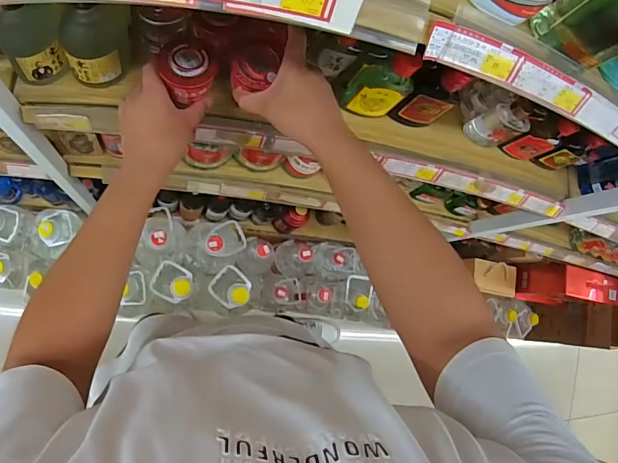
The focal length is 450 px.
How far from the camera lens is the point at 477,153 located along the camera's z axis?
662 mm

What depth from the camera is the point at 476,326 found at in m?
0.39

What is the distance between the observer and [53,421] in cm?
26.4

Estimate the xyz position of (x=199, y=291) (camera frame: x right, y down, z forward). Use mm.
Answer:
(-338, 187, 1361)

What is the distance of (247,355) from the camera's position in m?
0.39

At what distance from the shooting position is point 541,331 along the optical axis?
184.9cm

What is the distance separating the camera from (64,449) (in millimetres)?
226

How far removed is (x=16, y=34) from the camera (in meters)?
0.39

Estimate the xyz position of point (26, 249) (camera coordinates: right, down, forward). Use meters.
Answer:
(-0.835, 0.035, 1.157)

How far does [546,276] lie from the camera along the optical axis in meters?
1.40

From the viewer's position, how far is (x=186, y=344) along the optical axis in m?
0.40

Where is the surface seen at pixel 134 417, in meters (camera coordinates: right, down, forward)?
(-0.105, 0.116, 0.247)
